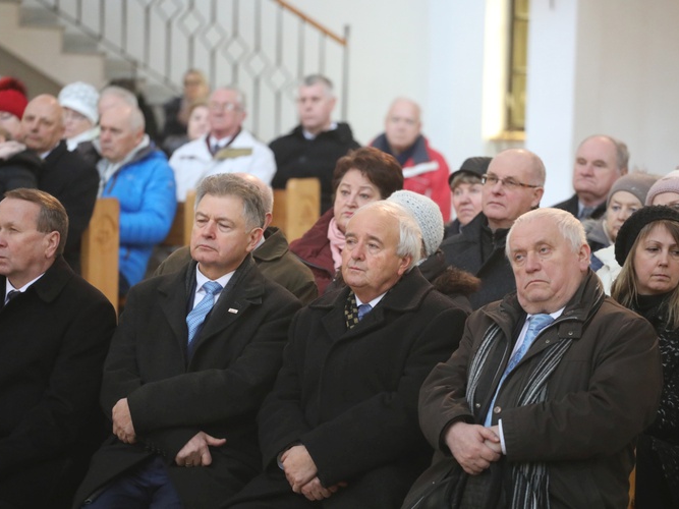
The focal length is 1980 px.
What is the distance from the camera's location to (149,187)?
414 inches

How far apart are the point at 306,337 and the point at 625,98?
6567mm

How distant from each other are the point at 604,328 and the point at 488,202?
2.34m

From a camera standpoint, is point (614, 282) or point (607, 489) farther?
point (614, 282)

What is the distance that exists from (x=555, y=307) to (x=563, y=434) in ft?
1.82

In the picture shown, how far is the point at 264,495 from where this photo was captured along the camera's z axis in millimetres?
5990

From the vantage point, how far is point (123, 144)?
1061 centimetres

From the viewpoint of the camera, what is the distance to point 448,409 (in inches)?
219

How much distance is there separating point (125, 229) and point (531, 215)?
4683 mm

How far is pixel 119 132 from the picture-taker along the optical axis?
34.8 feet

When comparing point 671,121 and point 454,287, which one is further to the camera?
point 671,121

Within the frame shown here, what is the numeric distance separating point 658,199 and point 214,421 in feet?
6.60

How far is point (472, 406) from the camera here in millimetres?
5631

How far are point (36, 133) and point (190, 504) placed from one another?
3.99 metres

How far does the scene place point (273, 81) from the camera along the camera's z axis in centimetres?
1834

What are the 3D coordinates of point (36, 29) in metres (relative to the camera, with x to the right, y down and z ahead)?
(-2.63, -1.96, 17.17)

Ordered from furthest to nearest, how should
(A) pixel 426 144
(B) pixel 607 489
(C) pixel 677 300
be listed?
(A) pixel 426 144, (C) pixel 677 300, (B) pixel 607 489

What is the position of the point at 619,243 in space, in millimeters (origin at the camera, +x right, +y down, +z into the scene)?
(941, -36, 6649)

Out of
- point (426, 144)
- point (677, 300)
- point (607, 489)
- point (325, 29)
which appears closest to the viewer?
point (607, 489)

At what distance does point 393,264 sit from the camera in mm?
6171

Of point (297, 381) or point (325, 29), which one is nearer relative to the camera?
point (297, 381)

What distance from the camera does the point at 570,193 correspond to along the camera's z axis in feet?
38.9

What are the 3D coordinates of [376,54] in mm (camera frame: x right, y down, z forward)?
(334, -1826, 18049)
